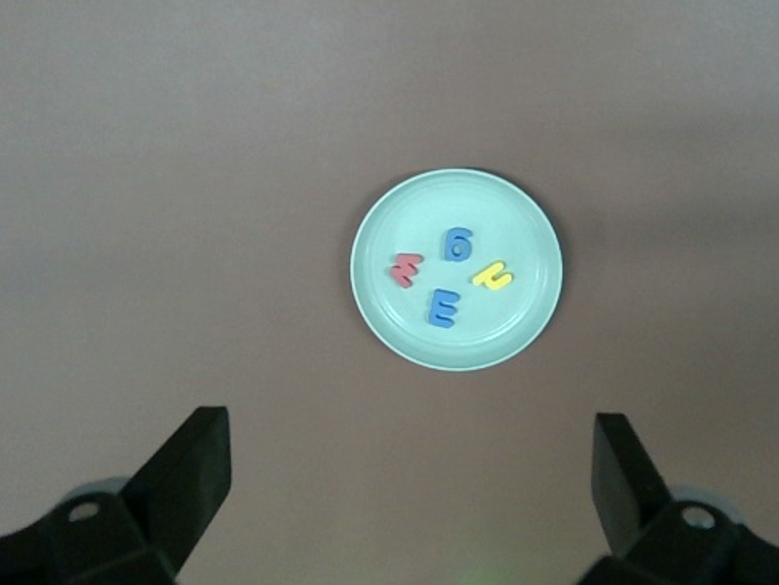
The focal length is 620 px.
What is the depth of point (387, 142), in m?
0.584
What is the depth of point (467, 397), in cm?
63.7
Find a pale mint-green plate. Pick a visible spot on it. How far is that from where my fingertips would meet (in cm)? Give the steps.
Where the fingertips would meet: pixel (413, 442), depth: about 16.4 cm
Pale mint-green plate: pixel (496, 322), depth: about 61.3 cm
Forward = object depth - fingertip depth = 61.3 - 16.4 = 44.9 cm
Right of the fingertips: about 5.4 cm
Down from the fingertips: about 5.0 cm
Straight-line distance = sqrt(forward^2 + right^2 + down^2) = sqrt(44.9^2 + 5.4^2 + 5.0^2) = 45.5 cm
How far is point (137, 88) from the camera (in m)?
0.575
